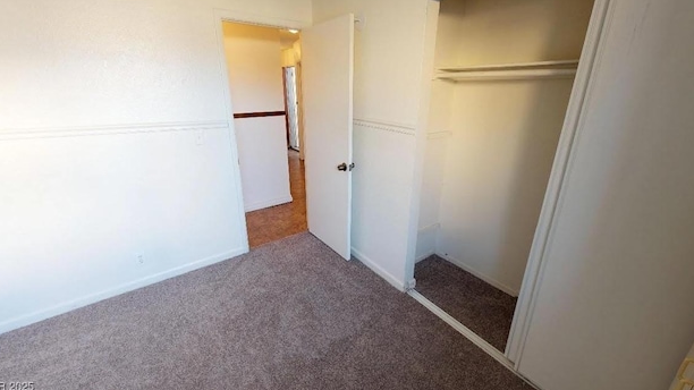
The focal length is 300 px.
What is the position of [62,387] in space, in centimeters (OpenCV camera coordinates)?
(-149, 101, 154)

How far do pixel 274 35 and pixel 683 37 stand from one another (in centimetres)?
325

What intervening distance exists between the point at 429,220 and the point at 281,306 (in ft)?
4.60

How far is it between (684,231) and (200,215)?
2762 millimetres

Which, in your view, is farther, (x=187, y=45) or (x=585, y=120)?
(x=187, y=45)

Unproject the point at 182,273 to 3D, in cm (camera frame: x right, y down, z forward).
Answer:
(-138, 66, 247)

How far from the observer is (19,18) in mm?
1578

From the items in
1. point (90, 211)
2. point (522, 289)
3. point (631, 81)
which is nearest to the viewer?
point (631, 81)

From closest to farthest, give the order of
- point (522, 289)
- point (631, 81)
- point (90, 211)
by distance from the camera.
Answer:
point (631, 81), point (522, 289), point (90, 211)

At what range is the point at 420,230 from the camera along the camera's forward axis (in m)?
2.57

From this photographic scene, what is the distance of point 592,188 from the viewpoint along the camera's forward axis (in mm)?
1203

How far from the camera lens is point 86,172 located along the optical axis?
1927 mm

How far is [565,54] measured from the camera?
1.71m

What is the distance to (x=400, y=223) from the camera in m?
2.19

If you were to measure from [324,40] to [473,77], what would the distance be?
1126mm

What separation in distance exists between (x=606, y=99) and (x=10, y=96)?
289 centimetres

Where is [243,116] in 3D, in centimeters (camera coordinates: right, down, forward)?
(-117, -89, 334)

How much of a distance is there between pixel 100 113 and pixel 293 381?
2.01 m

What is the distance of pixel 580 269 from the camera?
1.30 metres

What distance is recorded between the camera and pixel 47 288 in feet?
6.48

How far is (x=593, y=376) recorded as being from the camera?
1343 mm

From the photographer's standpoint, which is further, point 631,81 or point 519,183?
point 519,183

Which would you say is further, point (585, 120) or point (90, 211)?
point (90, 211)
